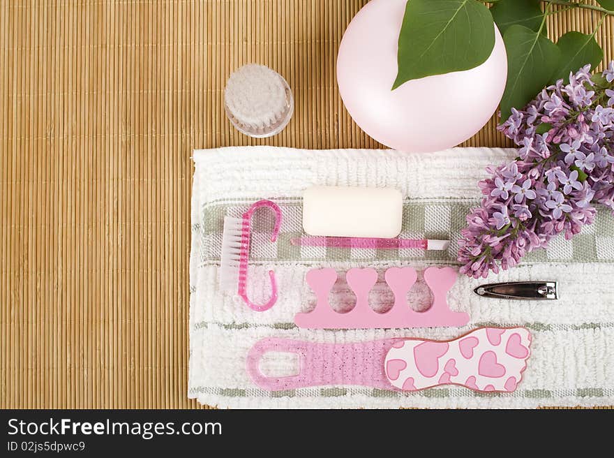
the white face brush located at (258, 100) depth estimate	0.416 meters
the point at (19, 120) depth from viewpoint	0.460 meters
the metal nail clipper located at (519, 290) z distance from camera	0.429 meters
depth at the pink nail file located at (404, 363)	0.432 meters
the point at (17, 297) depth estimate	0.455 meters
true distance the white face brush located at (258, 100) to the metal nail clipper located at (519, 290)	0.204 meters
the point at (538, 87) camera range	0.395 meters
